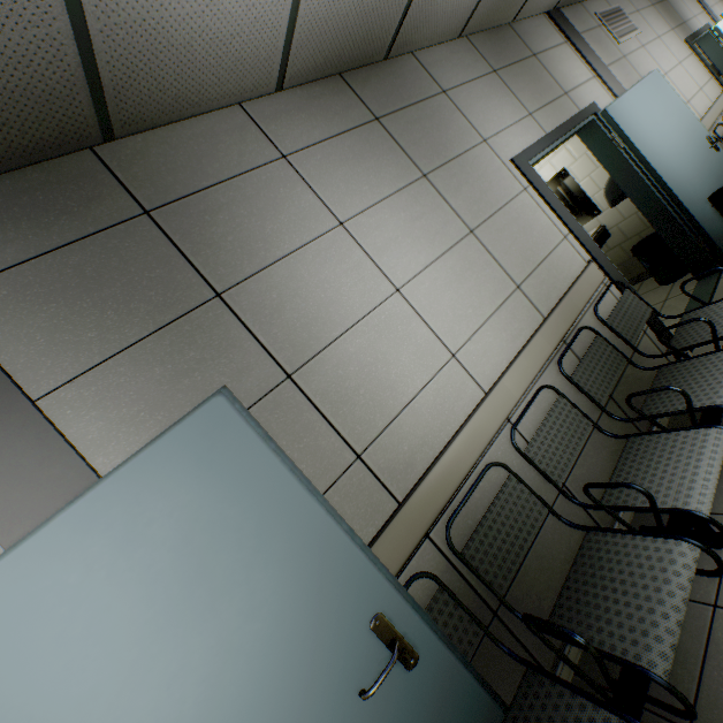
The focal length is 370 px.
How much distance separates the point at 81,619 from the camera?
1.07 m

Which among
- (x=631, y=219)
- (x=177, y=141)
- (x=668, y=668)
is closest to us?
(x=668, y=668)

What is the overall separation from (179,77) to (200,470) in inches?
67.5

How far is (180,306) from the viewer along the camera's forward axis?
5.23 ft

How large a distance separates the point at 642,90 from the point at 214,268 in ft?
16.6

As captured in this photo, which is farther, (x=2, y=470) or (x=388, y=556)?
(x=388, y=556)

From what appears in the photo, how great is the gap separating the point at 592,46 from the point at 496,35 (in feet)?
5.73

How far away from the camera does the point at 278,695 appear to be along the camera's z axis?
1.17 meters

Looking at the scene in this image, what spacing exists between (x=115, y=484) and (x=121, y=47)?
160cm

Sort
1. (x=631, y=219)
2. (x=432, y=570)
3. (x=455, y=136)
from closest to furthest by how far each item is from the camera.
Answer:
(x=432, y=570), (x=455, y=136), (x=631, y=219)

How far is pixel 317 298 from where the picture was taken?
1.86 meters

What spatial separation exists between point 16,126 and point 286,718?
2.26 meters

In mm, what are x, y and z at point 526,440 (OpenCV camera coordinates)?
(947, 451, 2104)

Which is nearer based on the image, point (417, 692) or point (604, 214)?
point (417, 692)

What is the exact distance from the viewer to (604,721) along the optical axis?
3.74 feet

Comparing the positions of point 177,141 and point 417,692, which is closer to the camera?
point 417,692

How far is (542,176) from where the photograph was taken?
5.13m

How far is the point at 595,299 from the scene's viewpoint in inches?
109

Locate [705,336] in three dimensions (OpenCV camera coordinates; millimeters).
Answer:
(2179, -157, 2318)

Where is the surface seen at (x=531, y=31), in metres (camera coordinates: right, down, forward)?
(1.75, -3.39, 3.76)

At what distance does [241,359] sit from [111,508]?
0.71 metres

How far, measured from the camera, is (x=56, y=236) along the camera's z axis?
4.90 feet

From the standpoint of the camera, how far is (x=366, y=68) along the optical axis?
101 inches
